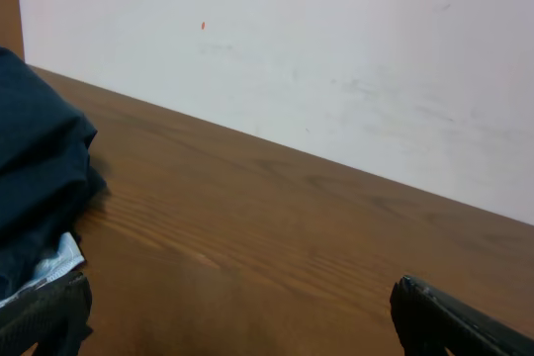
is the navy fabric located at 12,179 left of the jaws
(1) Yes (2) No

1

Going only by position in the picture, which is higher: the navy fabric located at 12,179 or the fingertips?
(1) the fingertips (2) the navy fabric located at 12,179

2

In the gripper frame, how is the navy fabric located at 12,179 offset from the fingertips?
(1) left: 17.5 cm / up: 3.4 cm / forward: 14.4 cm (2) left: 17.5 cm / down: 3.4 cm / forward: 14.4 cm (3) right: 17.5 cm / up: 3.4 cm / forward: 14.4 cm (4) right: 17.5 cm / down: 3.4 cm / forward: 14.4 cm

2

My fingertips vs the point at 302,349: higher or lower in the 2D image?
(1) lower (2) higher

2

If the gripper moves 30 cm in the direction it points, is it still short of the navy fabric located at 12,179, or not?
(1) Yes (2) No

2

